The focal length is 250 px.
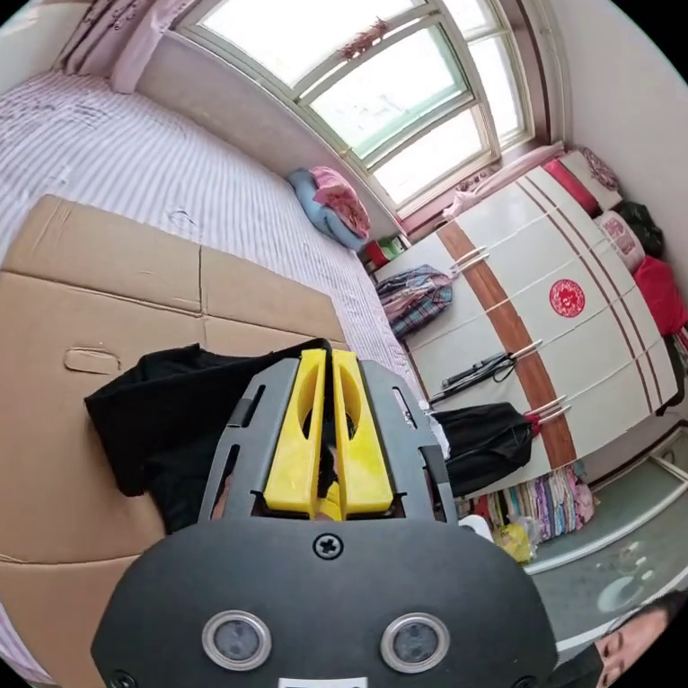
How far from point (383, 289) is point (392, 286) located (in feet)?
0.347

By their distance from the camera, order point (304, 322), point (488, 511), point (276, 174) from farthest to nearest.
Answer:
1. point (488, 511)
2. point (276, 174)
3. point (304, 322)

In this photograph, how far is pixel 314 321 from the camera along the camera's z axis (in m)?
1.193

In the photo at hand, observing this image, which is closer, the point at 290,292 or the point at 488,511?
the point at 290,292

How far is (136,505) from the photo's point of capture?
308 millimetres

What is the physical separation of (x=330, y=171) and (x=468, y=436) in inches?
108.62

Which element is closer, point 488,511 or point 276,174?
point 276,174

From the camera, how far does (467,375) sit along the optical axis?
8.378ft

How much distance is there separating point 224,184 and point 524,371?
2967 mm

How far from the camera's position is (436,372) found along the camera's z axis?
279.5cm

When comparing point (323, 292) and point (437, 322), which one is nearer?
point (323, 292)

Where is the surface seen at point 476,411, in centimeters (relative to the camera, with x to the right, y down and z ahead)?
(134.9, 66.7, 232.9)

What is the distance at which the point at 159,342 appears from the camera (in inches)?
20.73

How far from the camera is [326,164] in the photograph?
6.941 feet

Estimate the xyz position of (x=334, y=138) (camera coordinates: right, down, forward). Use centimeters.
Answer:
(-4.7, -203.8, 204.8)

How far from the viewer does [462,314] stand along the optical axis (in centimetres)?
270.0

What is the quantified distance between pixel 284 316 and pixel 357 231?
1.578 meters

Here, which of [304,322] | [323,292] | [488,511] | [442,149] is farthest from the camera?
[442,149]

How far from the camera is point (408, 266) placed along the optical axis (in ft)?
10.374

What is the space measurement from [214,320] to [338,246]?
1678 millimetres

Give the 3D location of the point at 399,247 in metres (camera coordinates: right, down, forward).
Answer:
(0.779, -1.333, 3.350)

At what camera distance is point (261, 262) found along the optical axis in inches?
43.98

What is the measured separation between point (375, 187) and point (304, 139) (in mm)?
1354
